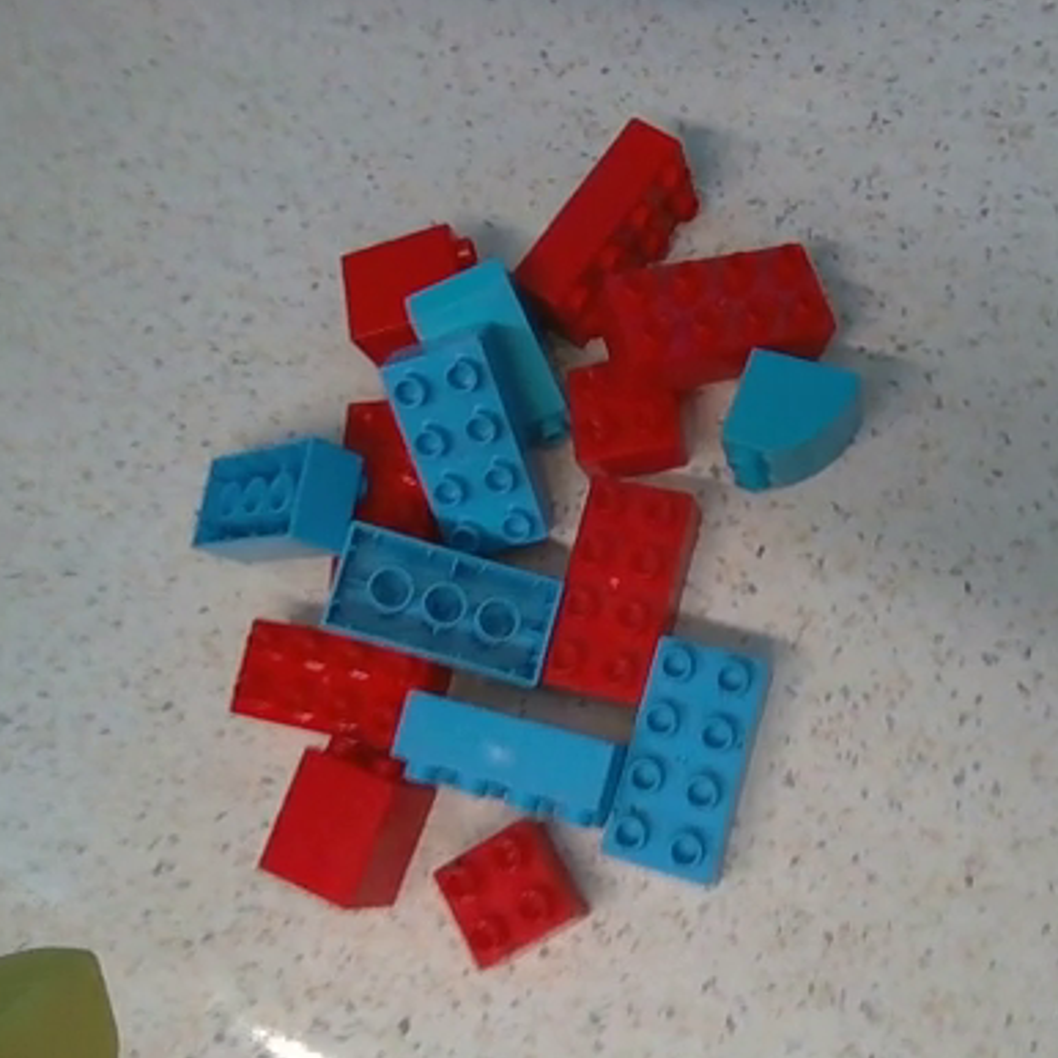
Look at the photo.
The lego at pixel 516,593 is approximately 3.3 centimetres in width.
The true width of the small red brick at pixel 511,892 is 3.5 centimetres.
In camera coordinates, the lego at pixel 516,593 has a depth of 32.3 centimetres.
